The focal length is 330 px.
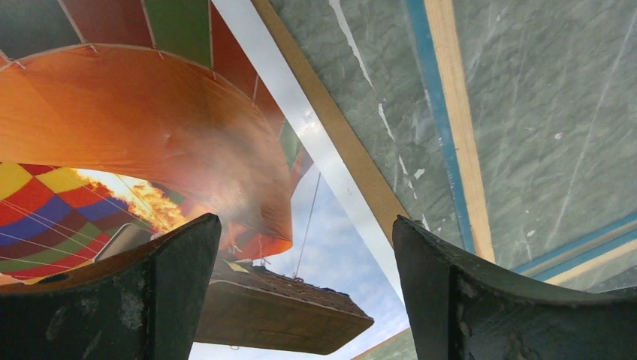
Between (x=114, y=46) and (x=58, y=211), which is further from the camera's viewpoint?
(x=58, y=211)

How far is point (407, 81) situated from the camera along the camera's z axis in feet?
0.65

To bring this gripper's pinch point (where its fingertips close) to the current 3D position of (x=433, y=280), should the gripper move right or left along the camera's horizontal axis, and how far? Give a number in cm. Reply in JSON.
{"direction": "right", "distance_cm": 4.1}

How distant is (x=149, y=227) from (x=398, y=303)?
0.22m

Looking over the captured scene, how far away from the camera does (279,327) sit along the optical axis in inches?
10.94

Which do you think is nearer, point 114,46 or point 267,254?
point 114,46

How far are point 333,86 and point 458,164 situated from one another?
113 mm

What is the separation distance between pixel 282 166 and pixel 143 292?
131mm

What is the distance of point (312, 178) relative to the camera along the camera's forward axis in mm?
215

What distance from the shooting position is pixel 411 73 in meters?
0.19

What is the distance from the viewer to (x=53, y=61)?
153 millimetres

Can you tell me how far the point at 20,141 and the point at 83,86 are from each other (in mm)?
46

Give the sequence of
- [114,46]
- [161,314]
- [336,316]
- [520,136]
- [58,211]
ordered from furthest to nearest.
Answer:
1. [336,316]
2. [520,136]
3. [58,211]
4. [114,46]
5. [161,314]

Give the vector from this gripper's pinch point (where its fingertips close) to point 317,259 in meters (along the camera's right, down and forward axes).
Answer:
(0.006, 0.042, 0.099)

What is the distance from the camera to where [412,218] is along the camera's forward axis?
0.828 feet

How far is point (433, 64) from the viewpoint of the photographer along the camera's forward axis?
0.638 ft

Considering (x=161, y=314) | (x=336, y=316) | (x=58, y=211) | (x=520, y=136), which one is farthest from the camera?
(x=336, y=316)

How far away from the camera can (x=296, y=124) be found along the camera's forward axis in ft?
0.64

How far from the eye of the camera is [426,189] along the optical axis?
24.1 centimetres

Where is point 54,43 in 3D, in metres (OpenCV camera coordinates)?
(-0.123, -0.065, 0.149)

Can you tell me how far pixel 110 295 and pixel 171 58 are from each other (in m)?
0.13

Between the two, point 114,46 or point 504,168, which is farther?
point 504,168

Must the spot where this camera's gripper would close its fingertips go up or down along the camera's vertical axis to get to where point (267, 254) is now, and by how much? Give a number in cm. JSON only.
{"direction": "down", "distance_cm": 3.6}

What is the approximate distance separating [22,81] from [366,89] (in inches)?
6.92

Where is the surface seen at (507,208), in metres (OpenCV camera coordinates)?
(0.158, 0.022, 0.267)

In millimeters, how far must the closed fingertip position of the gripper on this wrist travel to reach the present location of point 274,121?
70

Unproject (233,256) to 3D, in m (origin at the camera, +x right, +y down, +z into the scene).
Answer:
(-0.060, 0.053, 0.232)
